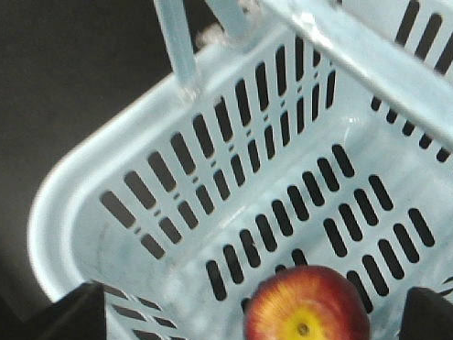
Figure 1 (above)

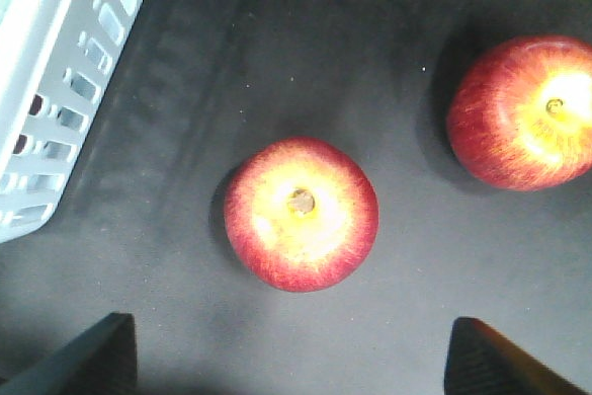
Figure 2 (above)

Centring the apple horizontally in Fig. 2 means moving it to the left.
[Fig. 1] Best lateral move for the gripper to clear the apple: left.
